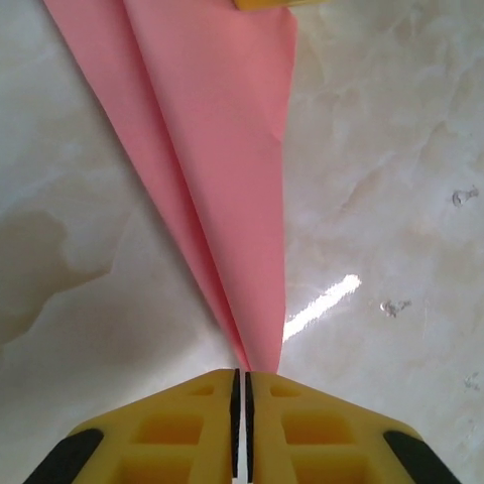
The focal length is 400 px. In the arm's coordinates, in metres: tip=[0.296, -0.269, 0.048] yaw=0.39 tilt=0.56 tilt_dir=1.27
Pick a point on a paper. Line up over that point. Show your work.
Paper: pixel (190, 78)
Going straight down, the gripper lands at: (203, 350)
Gap right in the picture ≈ -0.006 m
Gap up in the picture ≈ 0.083 m
Picture right, in the arm's axes = (cos(yaw), sin(yaw)) = (cos(0.39), sin(0.39)) = (0.925, 0.380)
Picture up, in the arm's axes = (-sin(yaw), cos(yaw)) = (-0.380, 0.925)
Move = gap right × picture right + gap up × picture up = -0.006 × (0.925, 0.380) + 0.083 × (-0.380, 0.925) = (-0.037, 0.074) m
Goal = tip + move = (0.296, -0.269) + (-0.037, 0.074) = (0.259, -0.195) m
Distance to move = √((-0.037)² + 0.074²) = 0.083 m
Already lined up (within 0.02 m)? 0.083 ≥ 0.02, so no
